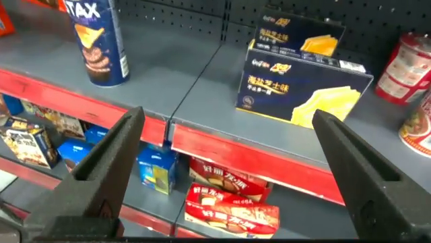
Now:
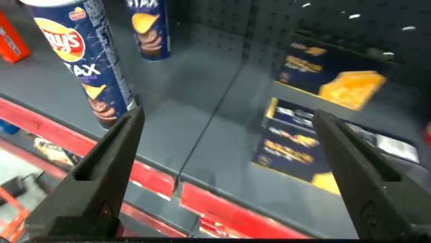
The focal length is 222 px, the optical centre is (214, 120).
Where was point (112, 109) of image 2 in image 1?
[106, 59]
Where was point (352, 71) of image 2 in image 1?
[314, 39]
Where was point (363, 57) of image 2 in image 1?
[320, 23]
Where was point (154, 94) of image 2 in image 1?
[142, 62]
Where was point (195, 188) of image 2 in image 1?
[186, 128]
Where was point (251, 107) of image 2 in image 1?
[232, 73]
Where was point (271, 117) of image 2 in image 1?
[252, 47]
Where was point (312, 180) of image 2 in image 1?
[292, 117]
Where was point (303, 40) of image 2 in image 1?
[271, 12]
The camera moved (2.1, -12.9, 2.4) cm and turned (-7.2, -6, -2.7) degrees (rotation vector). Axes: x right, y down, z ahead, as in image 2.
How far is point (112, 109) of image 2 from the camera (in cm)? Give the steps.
Same point in image 1: (106, 59)
Lens distortion: small
Without the rotation = (106, 59) rotated by (7.2, 6, 2.7) degrees = (133, 27)
Shift in y = 27 - 109 = -82 px
Pixels from centre = 27 - 120 = -93 px
Depth = (focal length * move down - pixels from centre * move ahead) / shift = (222 * (-12.9) - (-93) * 2.4) / (-82) = (-2863.8 - (-223.2)) / (-82) = -2640.6 / (-82) = 32.2 cm
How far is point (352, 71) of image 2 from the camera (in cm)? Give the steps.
Same point in image 1: (314, 39)
Lens distortion: small
Without the rotation = (314, 39) rotated by (7.2, 6, 2.7) degrees = (355, 6)
Shift in y = 6 - 71 = -65 px
Pixels from centre = 6 - 120 = -114 px
Depth = (focal length * move down - pixels from centre * move ahead) / shift = (222 * (-12.9) - (-114) * 2.4) / (-65) = (-2863.8 - (-273.6)) / (-65) = -2590.2 / (-65) = 39.8 cm
